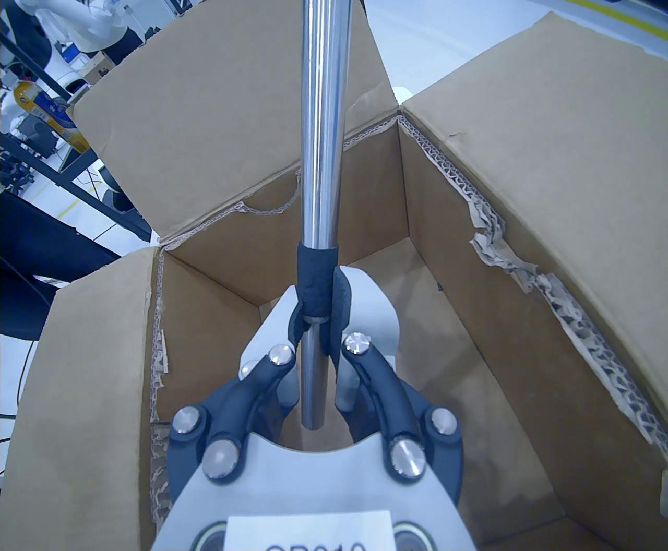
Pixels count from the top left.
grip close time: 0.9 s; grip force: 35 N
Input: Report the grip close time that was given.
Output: The grip close time is 0.9 s.
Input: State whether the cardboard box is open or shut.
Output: The cardboard box is open, with its flaps folded outward.
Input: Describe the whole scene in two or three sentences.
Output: A gripper with dark linkages and pale fingers holds a shiny metal rod over a cardboard box. The box's flaps are spread out and some of its cardboard edges are torn. Behind it is a pale floor with a dark frame and other equipment at the upper left.
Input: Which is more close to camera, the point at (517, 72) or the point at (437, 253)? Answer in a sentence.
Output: For the point at (517, 72) versus the point at (437, 253), closer to the camera is the point at (517, 72).
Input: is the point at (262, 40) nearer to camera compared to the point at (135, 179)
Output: yep
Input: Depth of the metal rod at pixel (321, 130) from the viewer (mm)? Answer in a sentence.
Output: Along the camera's viewing axis, the metal rod at pixel (321, 130) is 79 millimeters out.
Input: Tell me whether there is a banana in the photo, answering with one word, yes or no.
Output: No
